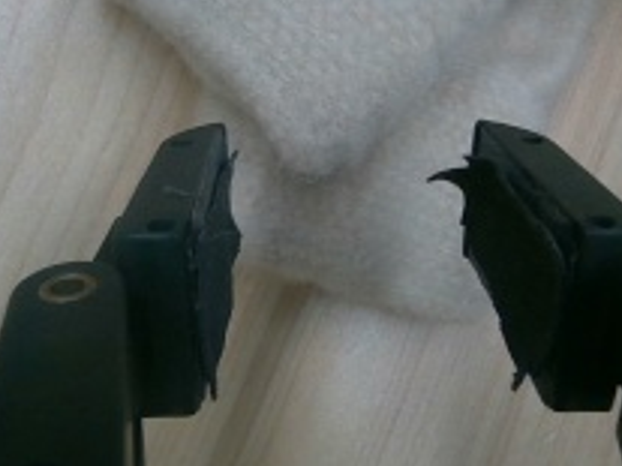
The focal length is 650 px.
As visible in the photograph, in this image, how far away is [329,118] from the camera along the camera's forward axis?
128 millimetres

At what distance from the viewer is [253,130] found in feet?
0.430

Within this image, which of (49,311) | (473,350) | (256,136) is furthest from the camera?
(473,350)

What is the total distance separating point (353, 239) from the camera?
14.4 cm

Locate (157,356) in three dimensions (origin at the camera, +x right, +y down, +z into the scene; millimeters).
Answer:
(-19, 15, 81)

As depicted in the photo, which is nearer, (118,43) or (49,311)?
(49,311)

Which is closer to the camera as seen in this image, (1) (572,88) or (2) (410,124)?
(2) (410,124)

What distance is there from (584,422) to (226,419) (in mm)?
86

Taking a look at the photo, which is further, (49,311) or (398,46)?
(398,46)

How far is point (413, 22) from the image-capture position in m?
0.131

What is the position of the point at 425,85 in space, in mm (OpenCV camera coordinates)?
(24, -32, 138)

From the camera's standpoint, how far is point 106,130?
141 millimetres

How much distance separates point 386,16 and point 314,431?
9.1 centimetres

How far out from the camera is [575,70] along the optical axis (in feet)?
0.540

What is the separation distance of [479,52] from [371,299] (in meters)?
0.061

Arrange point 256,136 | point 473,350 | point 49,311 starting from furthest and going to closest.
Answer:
1. point 473,350
2. point 256,136
3. point 49,311

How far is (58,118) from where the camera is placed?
0.458 feet

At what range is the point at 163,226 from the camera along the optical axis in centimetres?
8.0

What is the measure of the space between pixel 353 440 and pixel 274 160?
0.066m

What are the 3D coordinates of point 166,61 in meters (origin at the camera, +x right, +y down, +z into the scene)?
(-0.033, -0.039, 0.145)

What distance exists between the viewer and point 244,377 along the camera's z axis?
0.475 feet

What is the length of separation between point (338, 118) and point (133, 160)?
0.047 metres

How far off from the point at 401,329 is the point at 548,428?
44mm
